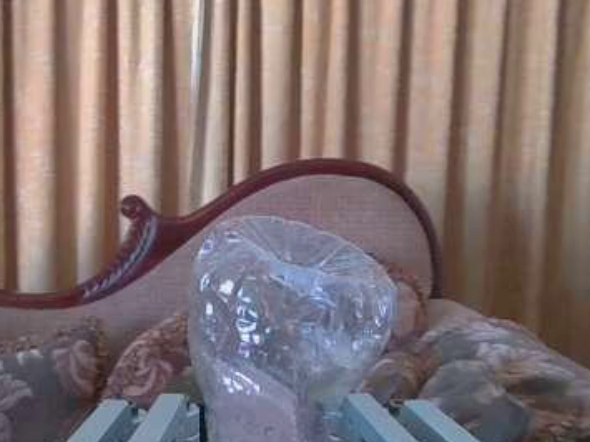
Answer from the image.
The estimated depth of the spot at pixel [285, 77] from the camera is 88.0 in.
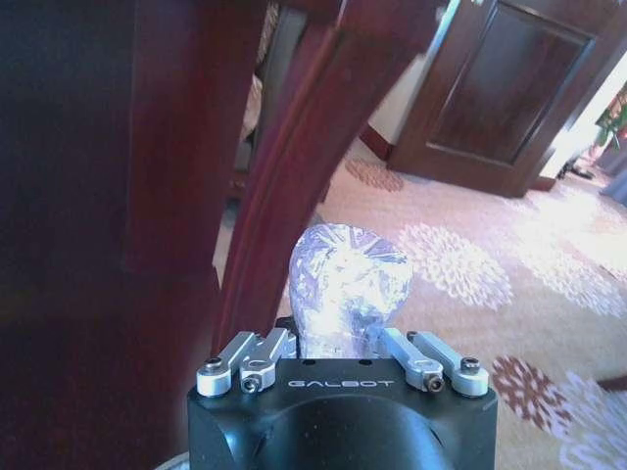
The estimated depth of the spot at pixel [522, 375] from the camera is 39.9 in.
